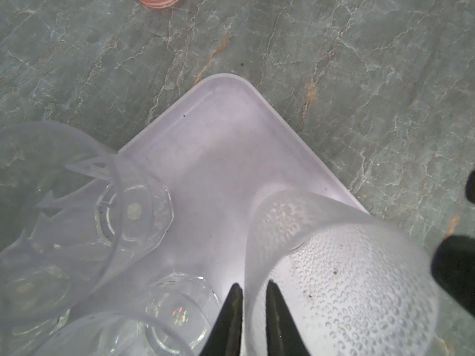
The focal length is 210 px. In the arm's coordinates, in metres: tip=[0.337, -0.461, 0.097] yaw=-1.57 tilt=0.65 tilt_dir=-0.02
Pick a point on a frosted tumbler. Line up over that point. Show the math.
Frosted tumbler: pixel (63, 213)
Where the gripper would land: (253, 293)
Gap right in the image ≈ -0.162 m
Gap up in the image ≈ 0.035 m
Image right, in the arm's axes = (cos(yaw), sin(yaw)) = (cos(-1.57), sin(-1.57)) = (0.001, -1.000)
Image up, in the arm's axes = (-sin(yaw), cos(yaw)) = (1.000, 0.001)
Move = gap right × image right + gap up × image up = -0.162 × (0.001, -1.000) + 0.035 × (1.000, 0.001) = (0.035, 0.162) m
Goal = tip + move = (0.337, -0.461) + (0.035, 0.162) = (0.372, -0.299) m
Length of the move = √(0.035² + 0.162²) = 0.166 m
Lined up already (within 0.02 m)? 0.166 ≥ 0.02, so no
